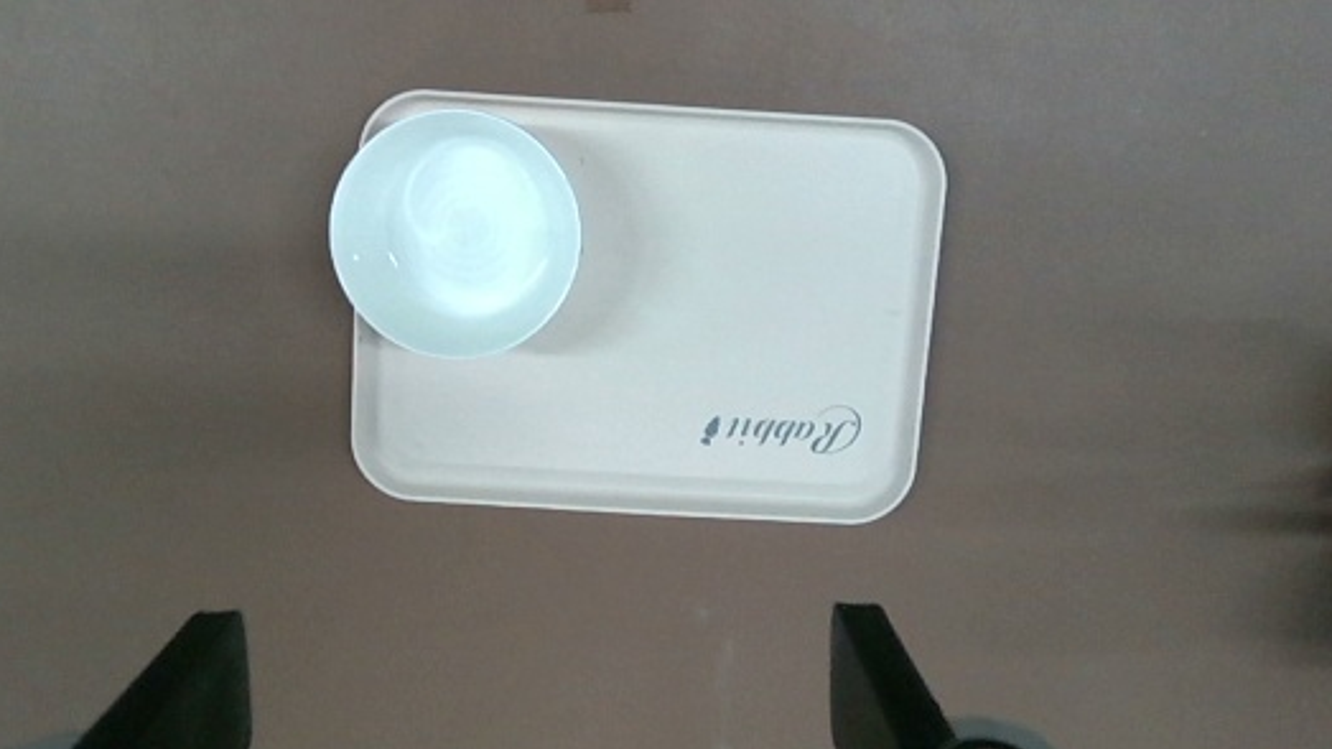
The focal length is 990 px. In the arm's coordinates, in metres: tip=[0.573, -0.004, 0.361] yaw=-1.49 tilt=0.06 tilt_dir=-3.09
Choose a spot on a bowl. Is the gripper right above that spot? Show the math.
Bowl: pixel (457, 235)
Going straight down, the gripper lands at: (589, 271)
Offset right in the image: about -0.066 m
Offset up in the image: about 0.022 m
Image right, in the arm's axes = (cos(yaw), sin(yaw)) = (cos(-1.49), sin(-1.49)) = (0.081, -0.997)
Image up, in the arm's axes = (-sin(yaw), cos(yaw)) = (0.997, 0.081)
Move = offset right * image right + offset up * image up = -0.066 * (0.081, -0.997) + 0.022 * (0.997, 0.081) = (0.017, 0.068) m
Goal = tip + move = (0.573, -0.004) + (0.017, 0.068) = (0.590, 0.064) m
Distance to move = sqrt(0.017^2 + 0.068^2) = 0.070 m
Lined up (within 0.02 m)? 0.070 >= 0.02, so no
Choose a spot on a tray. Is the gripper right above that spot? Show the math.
Tray: pixel (775, 332)
Going straight down, the gripper lands at: (589, 271)
Offset right in the image: about 0.100 m
Offset up in the image: about -0.034 m
Image right, in the arm's axes = (cos(yaw), sin(yaw)) = (cos(-1.49), sin(-1.49)) = (0.081, -0.997)
Image up, in the arm's axes = (-sin(yaw), cos(yaw)) = (0.997, 0.081)
Move = offset right * image right + offset up * image up = 0.100 * (0.081, -0.997) + (-0.034) * (0.997, 0.081) = (-0.026, -0.102) m
Goal = tip + move = (0.573, -0.004) + (-0.026, -0.102) = (0.547, -0.106) m
Distance to move = sqrt((-0.026)^2 + (-0.102)^2) = 0.105 m
Lined up (within 0.02 m)? 0.105 >= 0.02, so no
